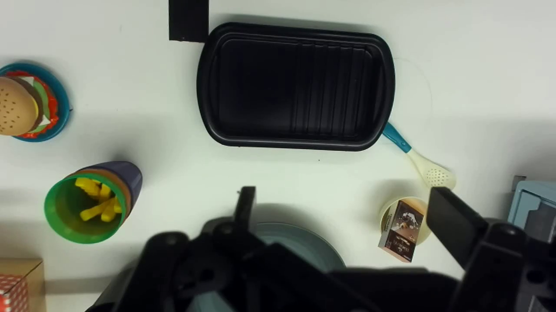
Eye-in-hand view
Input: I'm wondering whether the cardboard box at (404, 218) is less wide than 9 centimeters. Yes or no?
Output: yes
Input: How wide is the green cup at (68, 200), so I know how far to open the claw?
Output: 8.1 centimeters
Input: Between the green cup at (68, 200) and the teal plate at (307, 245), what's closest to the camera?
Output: the green cup
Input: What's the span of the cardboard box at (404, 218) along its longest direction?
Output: 8.3 centimeters
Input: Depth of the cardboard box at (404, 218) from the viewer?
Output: 47.0 centimeters
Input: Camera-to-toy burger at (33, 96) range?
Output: 37.2 centimeters
